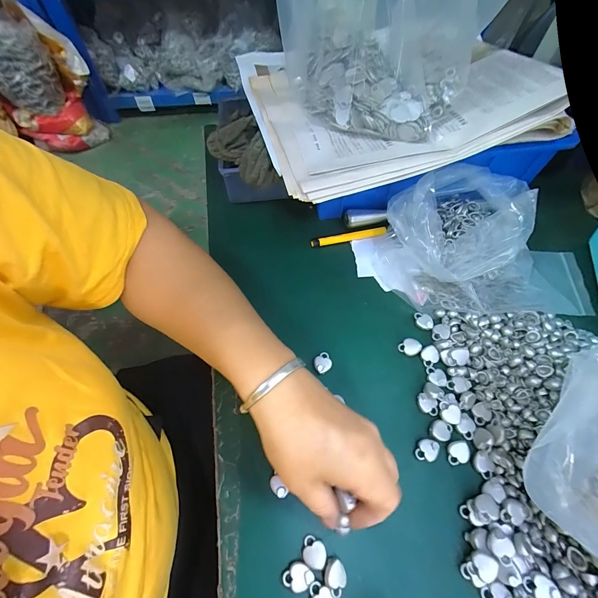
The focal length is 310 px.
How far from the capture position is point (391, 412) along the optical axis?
10.79 inches

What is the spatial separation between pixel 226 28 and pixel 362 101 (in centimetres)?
168.1

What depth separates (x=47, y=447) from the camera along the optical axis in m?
0.169

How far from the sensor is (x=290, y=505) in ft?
0.787

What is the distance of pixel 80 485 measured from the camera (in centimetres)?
18.2

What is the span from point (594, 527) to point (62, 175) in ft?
1.306

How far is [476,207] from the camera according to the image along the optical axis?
351 mm

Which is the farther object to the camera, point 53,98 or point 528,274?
point 53,98

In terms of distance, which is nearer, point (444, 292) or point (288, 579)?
point (288, 579)

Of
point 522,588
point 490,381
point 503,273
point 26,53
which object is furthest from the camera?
point 26,53

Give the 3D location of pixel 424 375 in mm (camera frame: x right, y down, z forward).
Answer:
(117, 71, 292)

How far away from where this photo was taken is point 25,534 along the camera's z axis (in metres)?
0.159

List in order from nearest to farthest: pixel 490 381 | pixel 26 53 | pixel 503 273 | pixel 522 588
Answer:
pixel 522 588
pixel 490 381
pixel 503 273
pixel 26 53

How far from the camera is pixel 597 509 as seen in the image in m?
0.189

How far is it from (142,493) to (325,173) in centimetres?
29.3

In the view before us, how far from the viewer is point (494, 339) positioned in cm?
29.7

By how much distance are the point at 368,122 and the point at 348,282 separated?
157mm

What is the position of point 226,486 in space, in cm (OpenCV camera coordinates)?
(-5.7, 14.8, 24.7)

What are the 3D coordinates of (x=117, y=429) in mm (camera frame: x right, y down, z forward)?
(-122, 87, 210)

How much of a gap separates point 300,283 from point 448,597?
0.275 m

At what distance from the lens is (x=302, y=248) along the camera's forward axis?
1.177ft

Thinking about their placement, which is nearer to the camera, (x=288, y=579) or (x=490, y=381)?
(x=288, y=579)

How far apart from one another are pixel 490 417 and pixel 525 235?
0.575 feet
